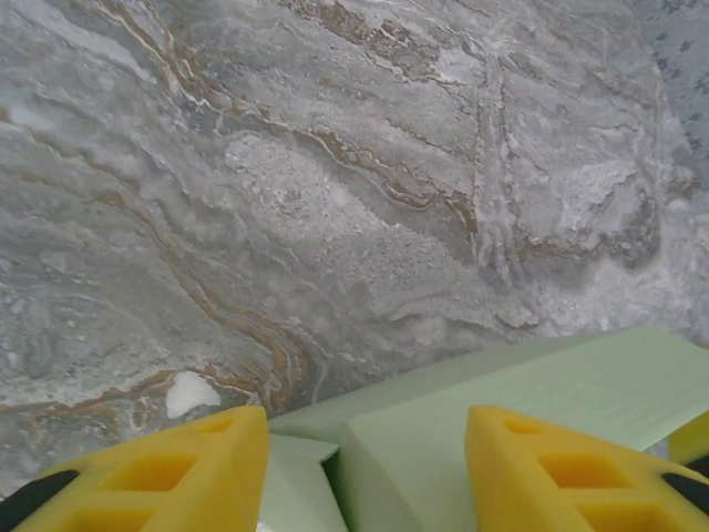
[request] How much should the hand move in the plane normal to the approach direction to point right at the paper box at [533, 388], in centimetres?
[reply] right: 5.4 cm, then down: 2.4 cm
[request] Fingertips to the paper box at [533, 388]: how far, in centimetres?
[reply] approx. 7.2 cm
